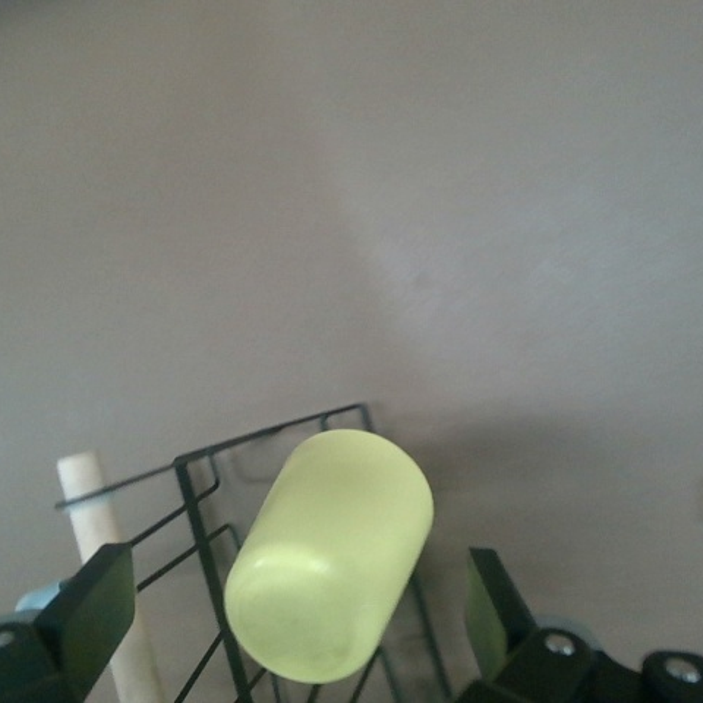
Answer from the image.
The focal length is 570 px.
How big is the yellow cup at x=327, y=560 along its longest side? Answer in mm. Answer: I'd say 84 mm.
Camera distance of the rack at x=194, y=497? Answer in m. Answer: About 0.366 m from the camera.
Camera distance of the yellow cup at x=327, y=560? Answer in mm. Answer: Estimated at 159 mm.
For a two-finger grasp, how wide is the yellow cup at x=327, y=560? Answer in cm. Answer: The yellow cup at x=327, y=560: about 5.0 cm.
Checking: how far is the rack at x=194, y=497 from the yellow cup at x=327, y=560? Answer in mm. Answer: Somewhere around 229 mm.
